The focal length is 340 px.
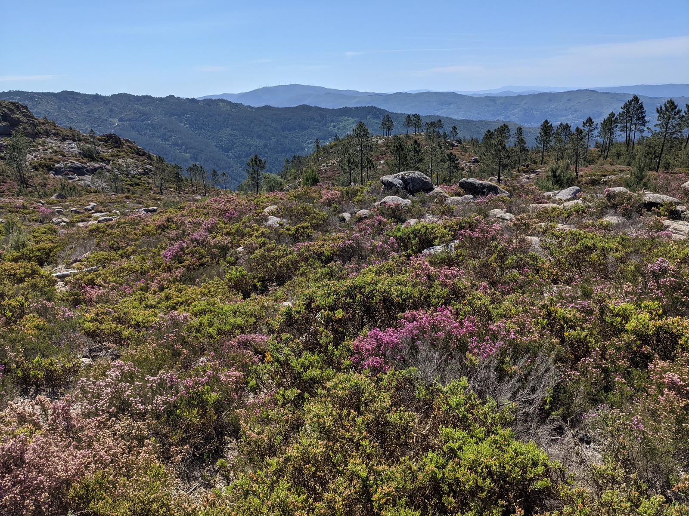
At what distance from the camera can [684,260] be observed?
742 cm

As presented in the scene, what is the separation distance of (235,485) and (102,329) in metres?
6.41

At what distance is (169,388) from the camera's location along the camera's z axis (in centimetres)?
546

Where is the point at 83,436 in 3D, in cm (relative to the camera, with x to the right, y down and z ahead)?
(-331, 226, 425)

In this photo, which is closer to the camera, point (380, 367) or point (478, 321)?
point (380, 367)

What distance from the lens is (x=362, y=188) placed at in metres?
22.4

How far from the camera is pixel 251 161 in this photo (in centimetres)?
5709

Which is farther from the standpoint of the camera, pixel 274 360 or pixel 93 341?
pixel 93 341

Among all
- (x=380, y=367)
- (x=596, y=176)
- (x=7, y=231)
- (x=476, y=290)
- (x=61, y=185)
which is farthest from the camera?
(x=61, y=185)

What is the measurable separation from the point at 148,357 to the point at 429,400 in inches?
208

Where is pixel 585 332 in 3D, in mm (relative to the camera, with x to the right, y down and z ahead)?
(3954, 1217, 5488)

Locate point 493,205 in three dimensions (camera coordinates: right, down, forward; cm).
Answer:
(806, -283, 1811)

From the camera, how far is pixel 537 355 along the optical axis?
530cm

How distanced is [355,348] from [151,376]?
11.8 ft

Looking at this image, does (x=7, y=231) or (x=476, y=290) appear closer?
(x=476, y=290)

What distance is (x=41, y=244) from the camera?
48.5 feet

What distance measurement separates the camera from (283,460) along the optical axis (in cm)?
365

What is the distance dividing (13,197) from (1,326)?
55346 mm

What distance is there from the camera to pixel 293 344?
604 centimetres

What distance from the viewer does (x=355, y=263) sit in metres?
11.2

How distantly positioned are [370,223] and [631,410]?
11221mm

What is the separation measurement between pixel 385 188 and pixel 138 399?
19.6 meters

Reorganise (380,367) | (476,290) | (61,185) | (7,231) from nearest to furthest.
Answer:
(380,367) < (476,290) < (7,231) < (61,185)
